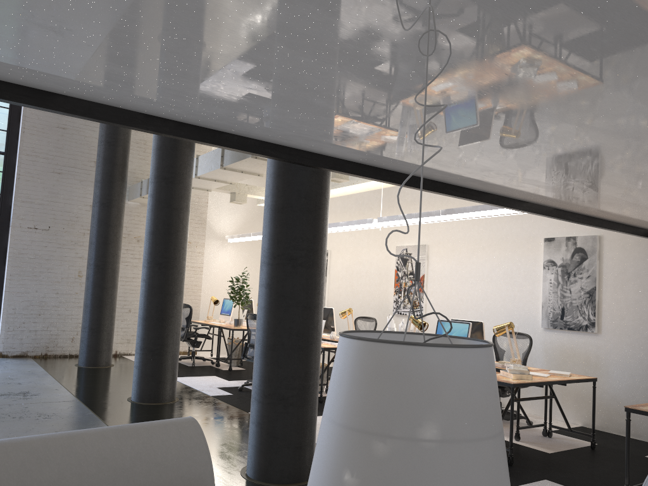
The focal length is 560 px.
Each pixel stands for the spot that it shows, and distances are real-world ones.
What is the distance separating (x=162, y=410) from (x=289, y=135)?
439 cm

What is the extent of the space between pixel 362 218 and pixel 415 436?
386 inches

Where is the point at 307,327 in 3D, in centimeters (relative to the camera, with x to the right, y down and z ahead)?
(-13, 58, 427)

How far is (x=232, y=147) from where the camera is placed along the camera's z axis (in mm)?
3146

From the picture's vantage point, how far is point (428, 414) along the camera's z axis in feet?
3.36

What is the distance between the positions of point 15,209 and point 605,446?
9.70 m

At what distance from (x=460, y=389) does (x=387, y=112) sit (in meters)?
1.83

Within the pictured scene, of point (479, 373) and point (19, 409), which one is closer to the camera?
point (479, 373)

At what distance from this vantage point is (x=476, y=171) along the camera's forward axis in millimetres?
3698

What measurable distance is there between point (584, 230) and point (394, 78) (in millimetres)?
5677

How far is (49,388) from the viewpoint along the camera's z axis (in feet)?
23.8

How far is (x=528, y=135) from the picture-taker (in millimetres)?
2863

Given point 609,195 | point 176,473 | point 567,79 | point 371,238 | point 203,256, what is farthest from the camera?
point 203,256

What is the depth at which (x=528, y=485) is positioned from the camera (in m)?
4.44

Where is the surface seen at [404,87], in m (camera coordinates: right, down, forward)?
(0.33, -0.68, 2.31)

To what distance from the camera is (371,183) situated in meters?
8.37

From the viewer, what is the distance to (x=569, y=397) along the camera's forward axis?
7.00m

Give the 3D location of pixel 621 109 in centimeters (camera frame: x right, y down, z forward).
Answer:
(128, -61, 241)

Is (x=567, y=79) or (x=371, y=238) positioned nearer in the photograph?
(x=567, y=79)

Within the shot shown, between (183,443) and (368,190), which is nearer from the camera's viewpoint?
(183,443)

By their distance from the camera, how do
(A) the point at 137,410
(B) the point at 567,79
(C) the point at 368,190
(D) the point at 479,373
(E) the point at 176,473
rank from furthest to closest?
(C) the point at 368,190 > (A) the point at 137,410 > (E) the point at 176,473 > (B) the point at 567,79 > (D) the point at 479,373

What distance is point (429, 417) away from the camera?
1024mm

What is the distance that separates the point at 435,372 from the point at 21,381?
803 centimetres
